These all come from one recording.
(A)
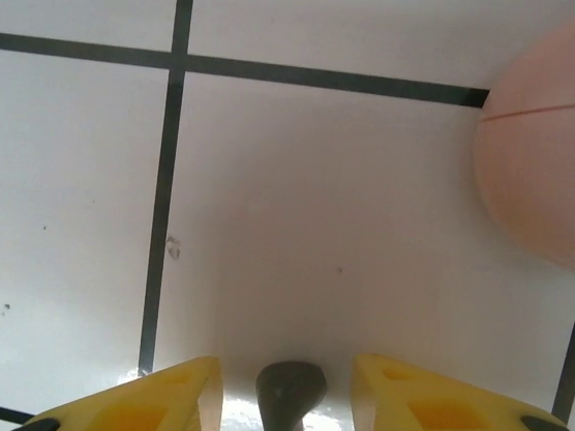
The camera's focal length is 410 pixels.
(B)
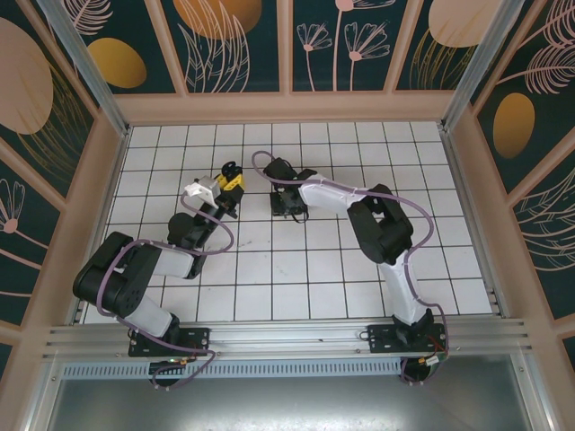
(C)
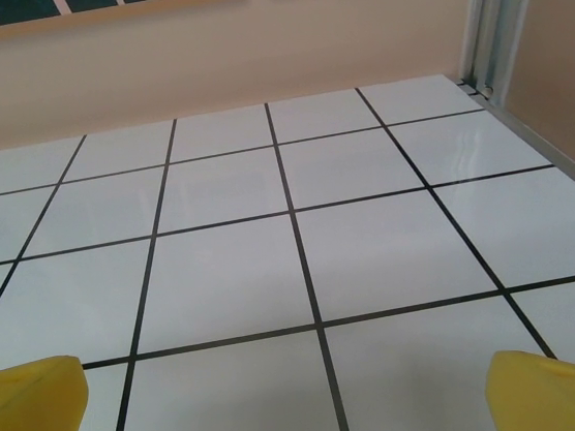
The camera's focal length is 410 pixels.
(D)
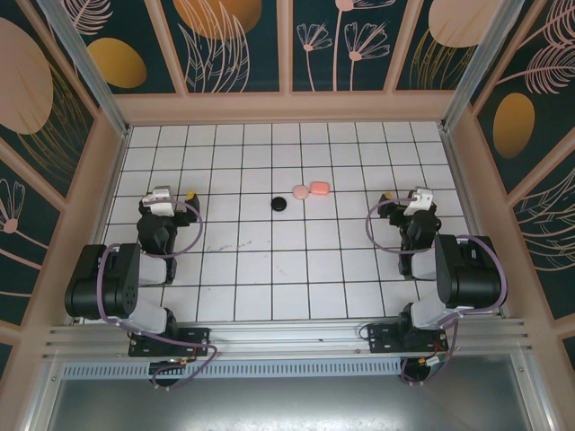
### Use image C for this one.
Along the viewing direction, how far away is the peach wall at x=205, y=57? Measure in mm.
440

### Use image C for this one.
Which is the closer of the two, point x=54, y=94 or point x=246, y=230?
point x=246, y=230

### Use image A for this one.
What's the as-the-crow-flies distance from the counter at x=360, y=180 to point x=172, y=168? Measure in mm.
45

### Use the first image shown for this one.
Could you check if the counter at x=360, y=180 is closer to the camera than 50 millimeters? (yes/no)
no

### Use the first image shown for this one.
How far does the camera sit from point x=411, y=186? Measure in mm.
92

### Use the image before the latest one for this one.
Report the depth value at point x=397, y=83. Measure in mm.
447

